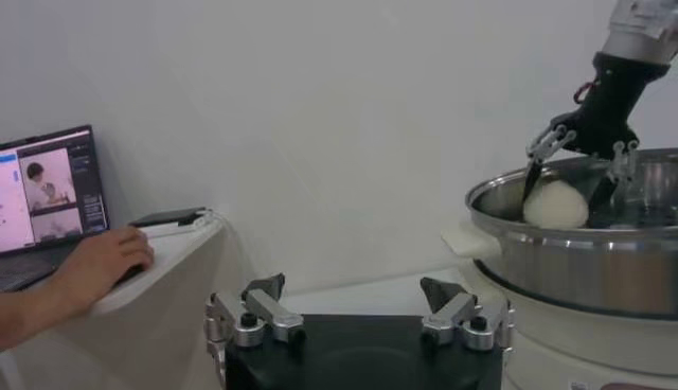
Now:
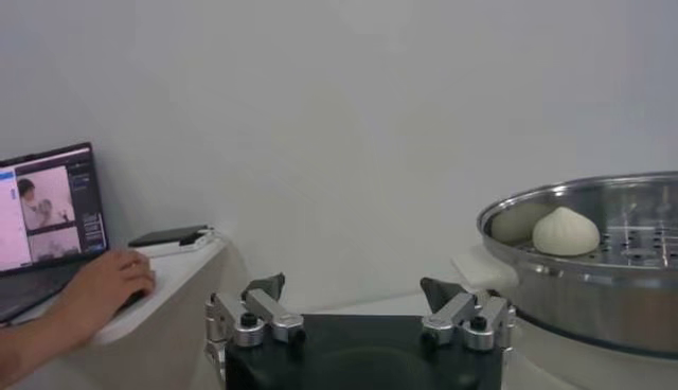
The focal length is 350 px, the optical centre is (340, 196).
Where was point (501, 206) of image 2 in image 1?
[491, 184]
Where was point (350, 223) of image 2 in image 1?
[346, 204]
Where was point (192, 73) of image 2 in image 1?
[190, 55]
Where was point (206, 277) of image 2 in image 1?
[204, 258]
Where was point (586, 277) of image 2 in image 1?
[568, 243]
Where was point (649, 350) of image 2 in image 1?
[625, 311]
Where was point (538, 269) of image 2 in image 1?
[523, 239]
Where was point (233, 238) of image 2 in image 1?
[231, 219]
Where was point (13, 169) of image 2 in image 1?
[15, 151]
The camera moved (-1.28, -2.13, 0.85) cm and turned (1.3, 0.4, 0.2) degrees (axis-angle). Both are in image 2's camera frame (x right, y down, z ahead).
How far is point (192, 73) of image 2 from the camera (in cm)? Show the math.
Same point in image 1: (190, 55)
Lens distortion: small
Without the rotation = (190, 55) rotated by (-1.3, -0.4, -0.2) degrees = (188, 64)
Parallax in y = 64 - 73 = -9 px, too small to triangulate
Depth by eye: about 68.9 cm
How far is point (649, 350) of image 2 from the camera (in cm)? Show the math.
Same point in image 1: (625, 311)
Lens distortion: small
Without the rotation = (625, 311) rotated by (-1.3, -0.4, -0.2) degrees = (624, 318)
Parallax in y = 318 - 350 = -32 px
Pixels from centre = 318 - 196 = 122 px
Depth = (focal length * move down - pixels from centre * move ahead) / parallax = (350 * (-2.13) - 122 * 0.85) / (-32) = (-745.5 - 103.7) / (-32) = -849.2 / (-32) = 26.5 cm
